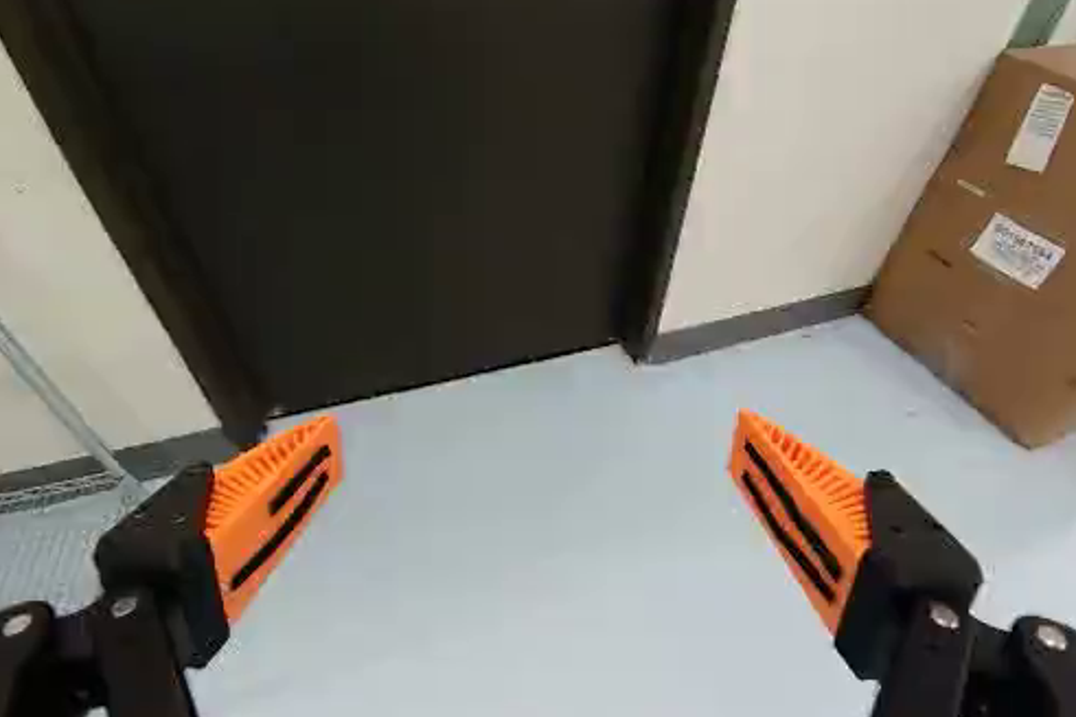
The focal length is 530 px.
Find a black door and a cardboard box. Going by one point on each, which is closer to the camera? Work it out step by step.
Black door: pixel (351, 88), depth ≈ 82.6 cm
Cardboard box: pixel (956, 209), depth ≈ 120.3 cm
Depths: 82.6 < 120.3
Answer: black door
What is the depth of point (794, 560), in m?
0.14
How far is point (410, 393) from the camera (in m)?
1.26
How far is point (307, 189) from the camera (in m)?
0.93
